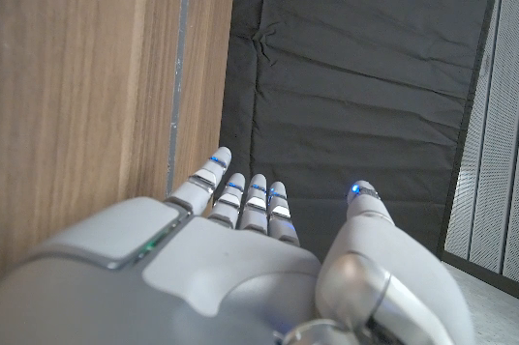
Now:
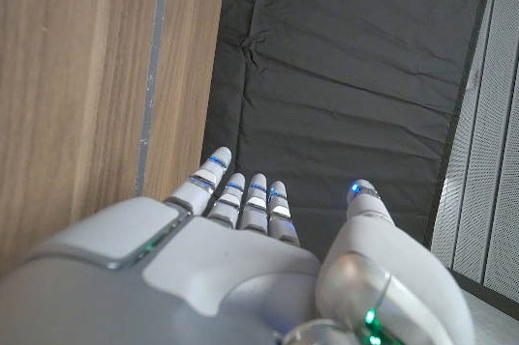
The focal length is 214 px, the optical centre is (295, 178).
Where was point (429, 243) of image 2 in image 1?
[445, 232]
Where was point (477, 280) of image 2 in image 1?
[496, 271]
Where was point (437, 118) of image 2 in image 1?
[450, 103]
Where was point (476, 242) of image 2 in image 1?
[493, 231]
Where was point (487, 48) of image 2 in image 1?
[498, 32]
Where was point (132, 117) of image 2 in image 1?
[164, 98]
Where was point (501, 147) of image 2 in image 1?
[516, 133]
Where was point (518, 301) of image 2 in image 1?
out of view
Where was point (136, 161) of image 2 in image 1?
[167, 143]
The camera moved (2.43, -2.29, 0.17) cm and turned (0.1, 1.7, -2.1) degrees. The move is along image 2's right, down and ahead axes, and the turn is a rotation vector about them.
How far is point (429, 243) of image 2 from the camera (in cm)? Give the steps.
Match in image 1: (445, 232)
Lens distortion: small
With the camera's turn undone = (445, 232) rotated by (-0.1, -1.7, 2.1) degrees = (434, 237)
Parallax in y = 237 - 243 = -6 px, too small to triangulate
Estimated depth ≈ 84.1 cm
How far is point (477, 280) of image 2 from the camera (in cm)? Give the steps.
Match in image 1: (496, 271)
Lens distortion: small, but non-square pixels can throw off triangulation
Estimated depth ≈ 129.5 cm
